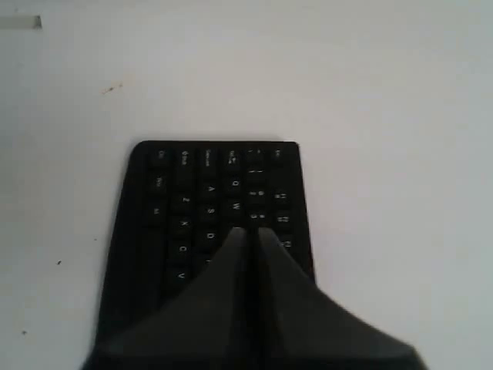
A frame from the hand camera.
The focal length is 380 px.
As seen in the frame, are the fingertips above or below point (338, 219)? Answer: below
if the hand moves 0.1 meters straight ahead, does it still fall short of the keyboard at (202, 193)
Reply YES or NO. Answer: YES
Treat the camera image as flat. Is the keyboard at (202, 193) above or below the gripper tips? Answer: above
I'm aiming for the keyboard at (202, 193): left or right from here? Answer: left
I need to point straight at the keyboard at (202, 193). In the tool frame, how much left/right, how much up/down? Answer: left by 0.032 meters and down by 0.044 meters
